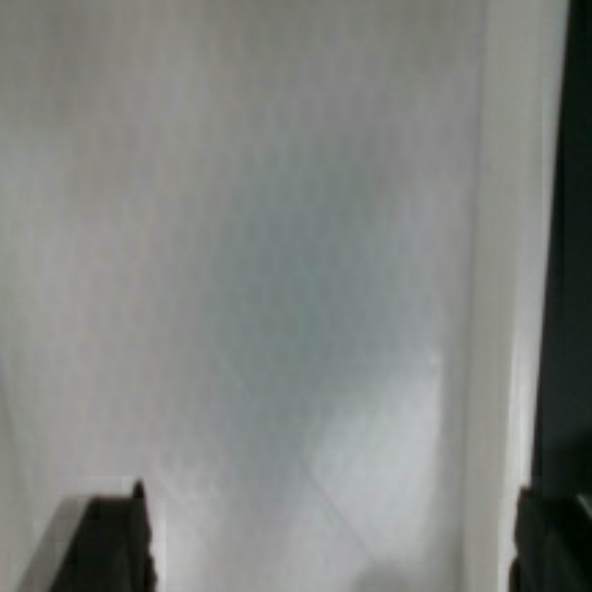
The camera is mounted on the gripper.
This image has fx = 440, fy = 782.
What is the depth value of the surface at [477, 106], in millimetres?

132 mm

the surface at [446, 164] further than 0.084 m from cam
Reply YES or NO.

YES

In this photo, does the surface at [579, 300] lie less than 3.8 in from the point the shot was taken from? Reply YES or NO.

NO

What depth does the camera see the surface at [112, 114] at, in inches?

5 in

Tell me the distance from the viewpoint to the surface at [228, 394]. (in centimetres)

15 cm

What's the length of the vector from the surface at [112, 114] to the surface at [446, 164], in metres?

0.10 m

